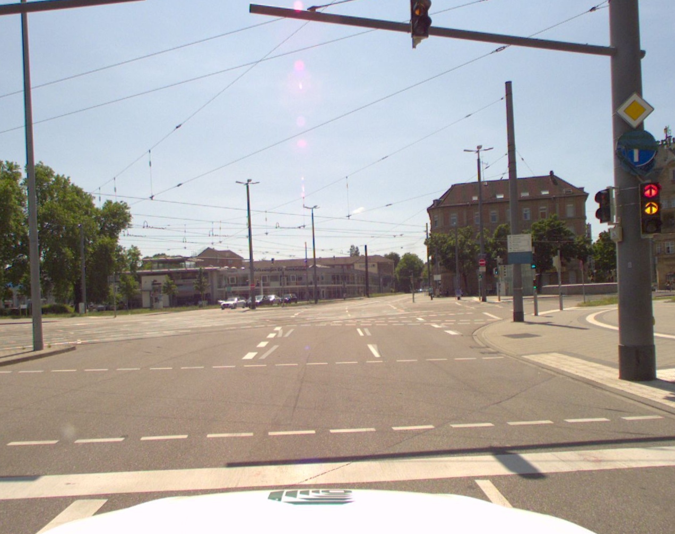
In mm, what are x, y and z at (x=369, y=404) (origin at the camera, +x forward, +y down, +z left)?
(7103, 1892, -422)

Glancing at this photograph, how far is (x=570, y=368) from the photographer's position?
10125mm

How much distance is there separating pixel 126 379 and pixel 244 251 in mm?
42635

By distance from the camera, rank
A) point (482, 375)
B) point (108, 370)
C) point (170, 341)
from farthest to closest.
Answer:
point (170, 341)
point (108, 370)
point (482, 375)

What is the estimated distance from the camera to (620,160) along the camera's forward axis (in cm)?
882

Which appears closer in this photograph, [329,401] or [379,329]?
[329,401]

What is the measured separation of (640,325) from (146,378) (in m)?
15.5

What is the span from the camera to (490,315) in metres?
28.1

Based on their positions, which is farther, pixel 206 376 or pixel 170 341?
pixel 170 341

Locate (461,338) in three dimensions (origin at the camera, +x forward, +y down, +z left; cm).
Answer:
(1716, 236, -405)

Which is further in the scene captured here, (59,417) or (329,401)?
(329,401)

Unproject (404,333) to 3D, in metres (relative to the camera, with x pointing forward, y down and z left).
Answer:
(19.08, 2.46, -2.42)

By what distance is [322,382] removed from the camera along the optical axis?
29.0 feet

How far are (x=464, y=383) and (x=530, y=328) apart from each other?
11.3 meters

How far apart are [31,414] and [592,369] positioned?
31.0ft

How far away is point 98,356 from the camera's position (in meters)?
13.5

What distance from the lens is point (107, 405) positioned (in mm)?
7013

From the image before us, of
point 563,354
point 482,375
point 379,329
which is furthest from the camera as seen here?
point 379,329

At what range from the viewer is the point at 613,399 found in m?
7.30

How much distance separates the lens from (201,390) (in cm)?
829

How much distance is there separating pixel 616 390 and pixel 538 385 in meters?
1.09

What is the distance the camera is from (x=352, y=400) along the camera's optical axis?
748 cm

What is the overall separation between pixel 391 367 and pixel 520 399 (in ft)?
11.7
